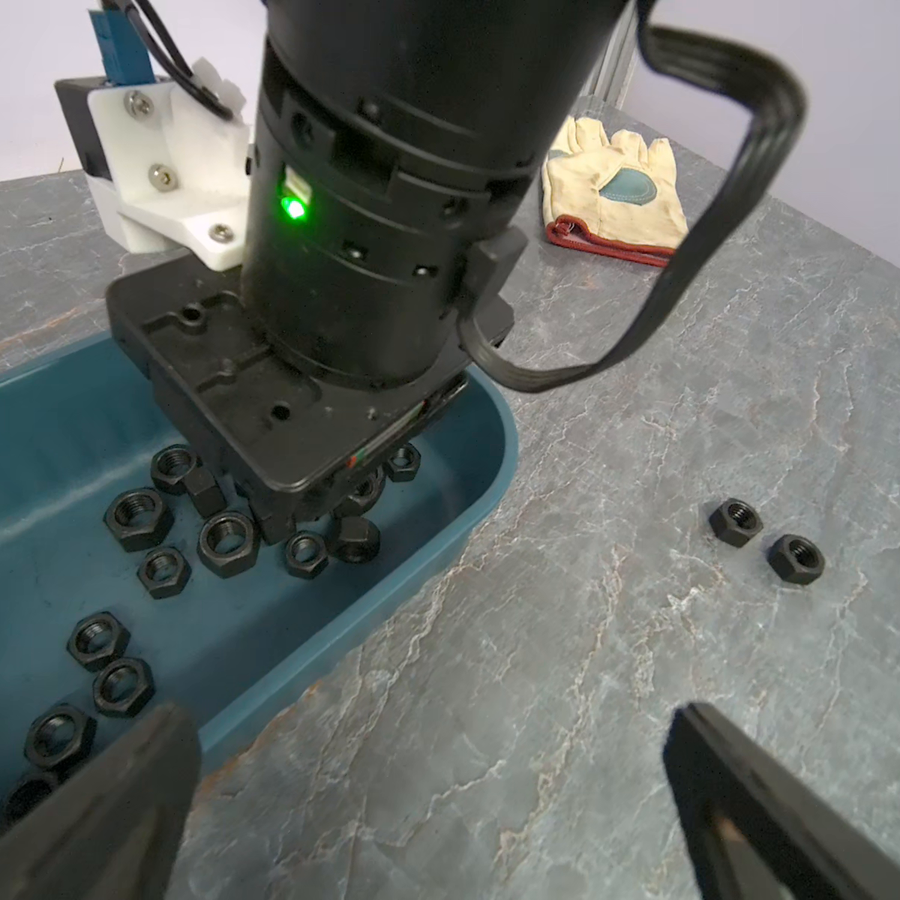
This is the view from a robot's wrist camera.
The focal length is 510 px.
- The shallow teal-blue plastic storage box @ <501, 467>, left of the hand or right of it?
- Right
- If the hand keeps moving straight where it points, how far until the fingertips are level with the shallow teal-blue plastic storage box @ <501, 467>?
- Roughly 10.8 centimetres
